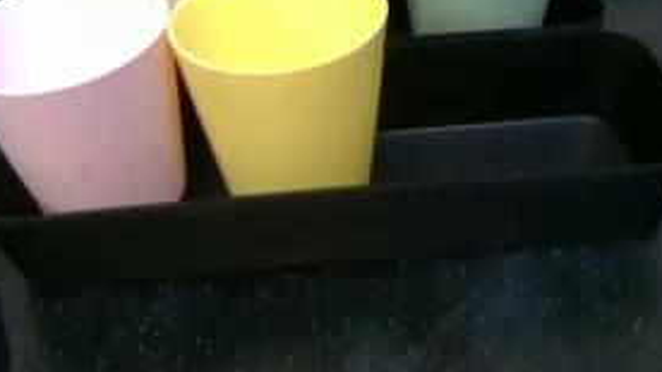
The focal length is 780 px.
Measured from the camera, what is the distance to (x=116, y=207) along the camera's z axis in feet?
0.94

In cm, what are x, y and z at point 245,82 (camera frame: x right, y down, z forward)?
(-2.6, -3.2, 23.5)

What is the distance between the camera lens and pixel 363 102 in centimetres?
25.7

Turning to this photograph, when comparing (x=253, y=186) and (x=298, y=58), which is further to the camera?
(x=298, y=58)

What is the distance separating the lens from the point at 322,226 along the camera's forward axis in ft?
0.91

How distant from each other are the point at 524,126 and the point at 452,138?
0.03 m

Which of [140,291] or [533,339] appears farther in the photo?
[140,291]

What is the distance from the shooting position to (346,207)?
0.27m

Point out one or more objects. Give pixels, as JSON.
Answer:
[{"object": "black tray", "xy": [545, 154]}]

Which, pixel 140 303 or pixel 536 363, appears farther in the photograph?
pixel 140 303

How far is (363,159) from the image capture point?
0.28m

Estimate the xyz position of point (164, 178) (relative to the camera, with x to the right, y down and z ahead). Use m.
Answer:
(-0.062, -0.003, 0.292)

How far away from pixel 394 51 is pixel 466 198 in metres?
0.08

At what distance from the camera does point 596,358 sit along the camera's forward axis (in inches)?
10.15

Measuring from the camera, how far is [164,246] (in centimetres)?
28.0

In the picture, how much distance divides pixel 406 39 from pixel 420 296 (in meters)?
0.10

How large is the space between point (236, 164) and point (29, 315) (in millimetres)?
97

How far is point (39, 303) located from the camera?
0.960ft
